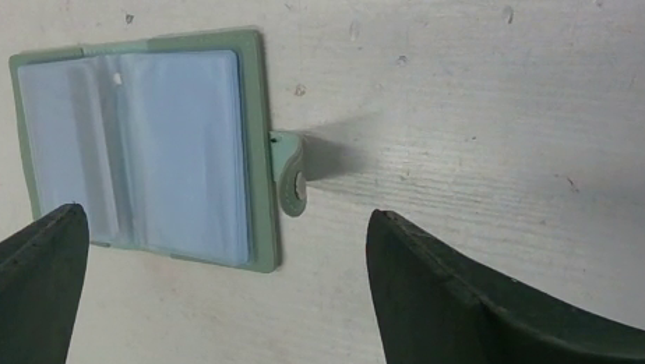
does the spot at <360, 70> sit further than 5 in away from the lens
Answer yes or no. yes
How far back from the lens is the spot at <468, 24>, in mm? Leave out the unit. 209
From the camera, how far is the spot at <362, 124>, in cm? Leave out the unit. 23.5
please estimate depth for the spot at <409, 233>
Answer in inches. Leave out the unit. 4.9
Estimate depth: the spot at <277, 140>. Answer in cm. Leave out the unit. 25.1
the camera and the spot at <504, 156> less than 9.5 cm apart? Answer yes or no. no
